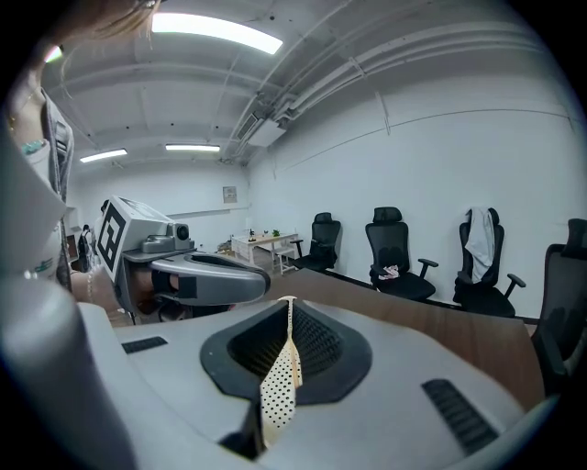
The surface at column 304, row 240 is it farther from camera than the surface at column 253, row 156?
no

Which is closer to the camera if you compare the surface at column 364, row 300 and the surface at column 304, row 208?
surface at column 364, row 300

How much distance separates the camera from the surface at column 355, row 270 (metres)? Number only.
1.98

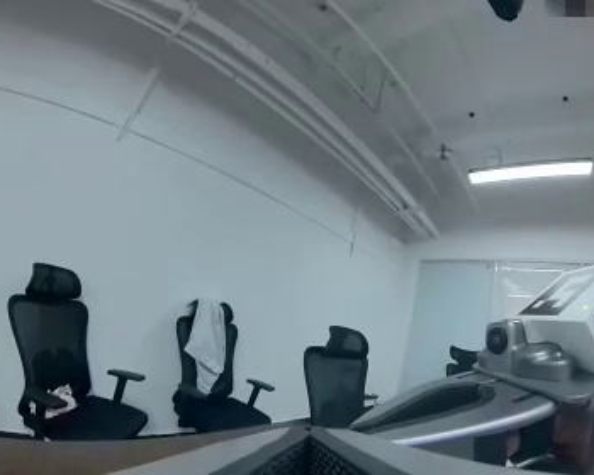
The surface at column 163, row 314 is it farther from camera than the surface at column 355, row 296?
no

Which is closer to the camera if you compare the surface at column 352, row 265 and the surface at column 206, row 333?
surface at column 206, row 333

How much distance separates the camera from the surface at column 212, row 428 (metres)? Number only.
1.13

